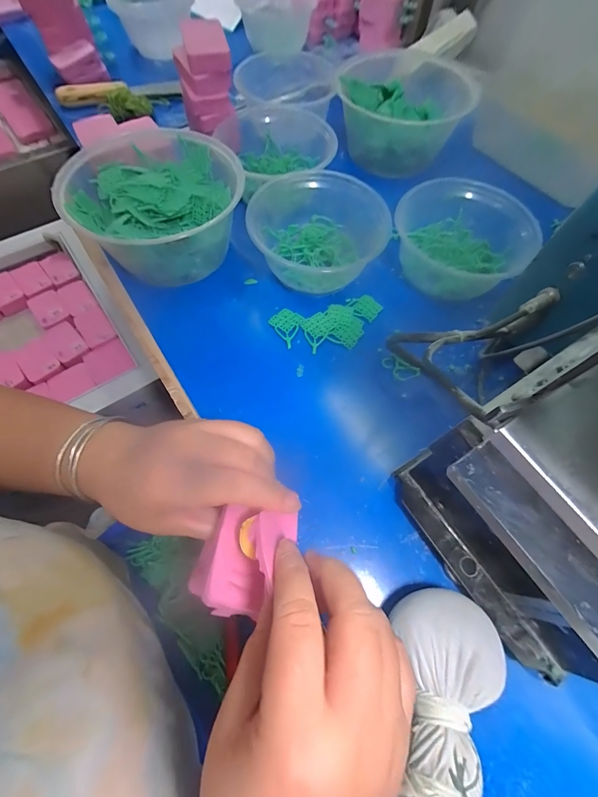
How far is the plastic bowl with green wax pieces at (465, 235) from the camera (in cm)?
34.8
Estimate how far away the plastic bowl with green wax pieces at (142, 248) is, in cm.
34.1
